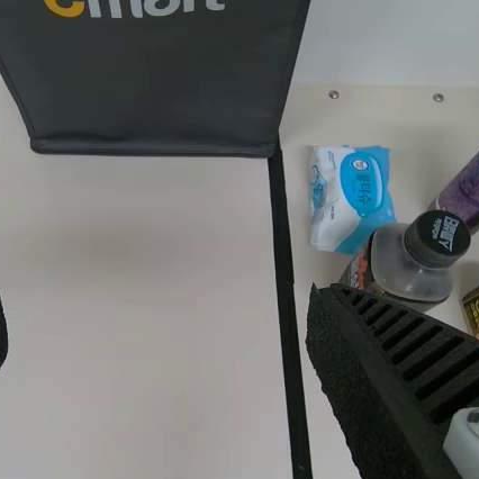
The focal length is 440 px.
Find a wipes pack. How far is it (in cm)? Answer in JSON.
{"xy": [349, 177], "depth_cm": 46.9}
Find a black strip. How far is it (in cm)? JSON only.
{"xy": [279, 201], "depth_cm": 51.9}
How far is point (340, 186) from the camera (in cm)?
46.6
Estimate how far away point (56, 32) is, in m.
0.40
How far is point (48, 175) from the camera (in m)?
0.53
